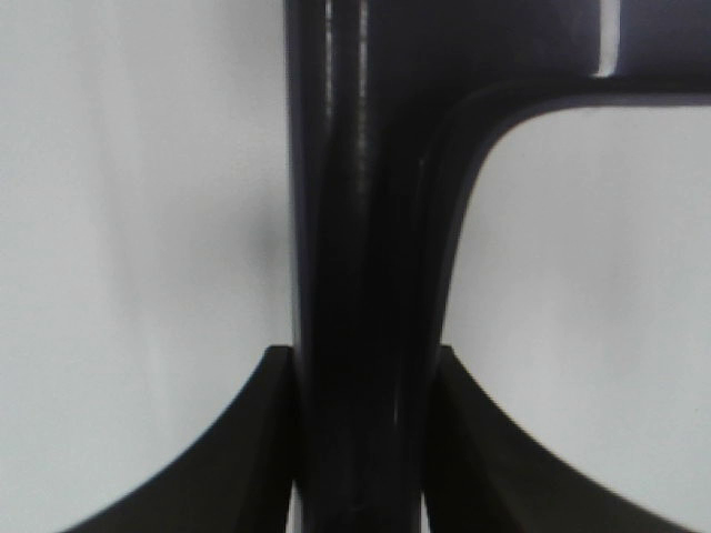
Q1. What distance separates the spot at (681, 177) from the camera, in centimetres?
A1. 20.1

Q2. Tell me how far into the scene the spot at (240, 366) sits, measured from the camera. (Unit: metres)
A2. 0.209

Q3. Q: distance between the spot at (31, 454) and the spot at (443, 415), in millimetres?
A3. 193

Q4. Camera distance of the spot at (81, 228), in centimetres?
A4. 19.1

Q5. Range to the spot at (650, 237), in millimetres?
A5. 206

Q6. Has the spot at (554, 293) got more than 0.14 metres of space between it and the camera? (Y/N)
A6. Y.

